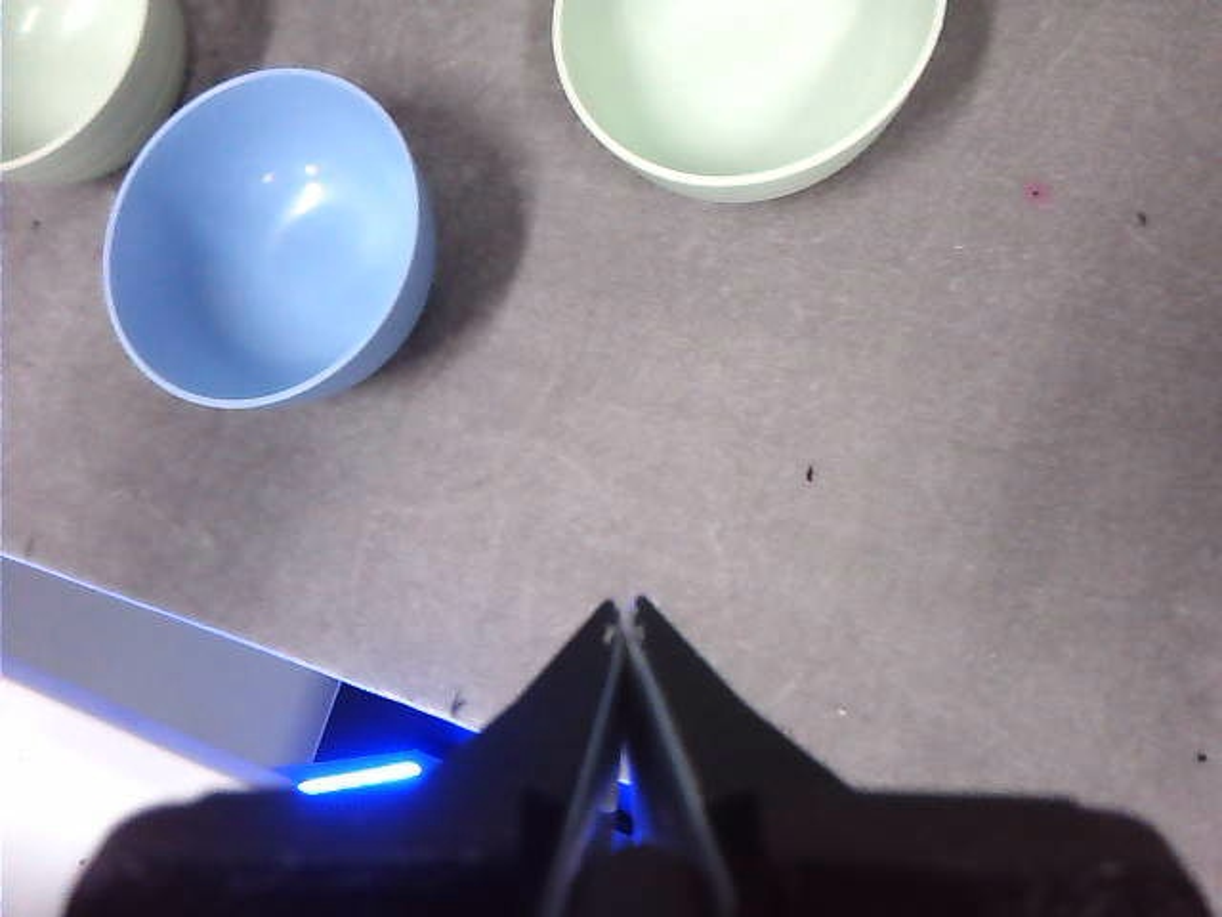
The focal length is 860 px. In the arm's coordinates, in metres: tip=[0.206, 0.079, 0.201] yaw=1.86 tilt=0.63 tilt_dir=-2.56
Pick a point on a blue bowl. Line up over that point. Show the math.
Blue bowl: pixel (262, 234)
Where the gripper would land: (727, 645)
Error right in the picture ≈ -0.206 m
Error up in the picture ≈ 0.179 m
Picture right, in the arm's axes = (cos(yaw), sin(yaw)) = (cos(1.86), sin(1.86)) = (-0.285, 0.958)
Picture up, in the arm's axes = (-sin(yaw), cos(yaw)) = (-0.958, -0.285)
Move = error right × picture right + error up × picture up = -0.206 × (-0.285, 0.958) + 0.179 × (-0.958, -0.285) = (-0.113, -0.248) m
Target = tip + move = (0.206, 0.079) + (-0.113, -0.248) = (0.093, -0.169) m
Length of the move = √((-0.113)² + (-0.248)²) = 0.273 m
Lined up to begin with (within 0.02 m)? 0.273 ≥ 0.02, so no
